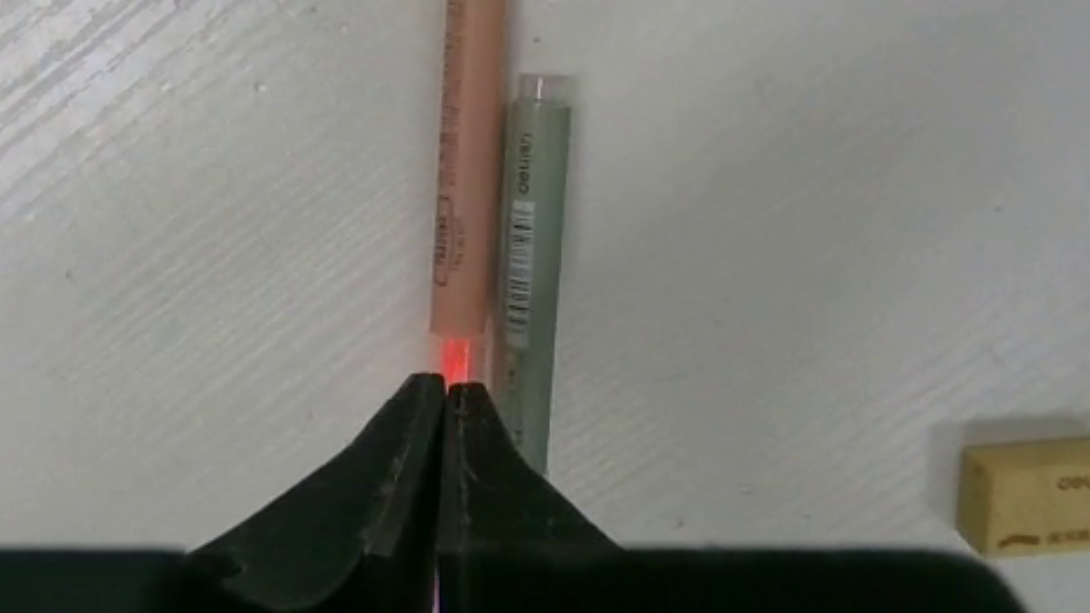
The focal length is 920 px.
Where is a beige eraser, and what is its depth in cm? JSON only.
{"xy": [1032, 499], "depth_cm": 19.4}
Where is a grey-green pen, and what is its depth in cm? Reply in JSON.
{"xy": [536, 158], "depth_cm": 17.9}
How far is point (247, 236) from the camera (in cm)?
18.1
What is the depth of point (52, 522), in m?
0.194
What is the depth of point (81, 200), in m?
0.178
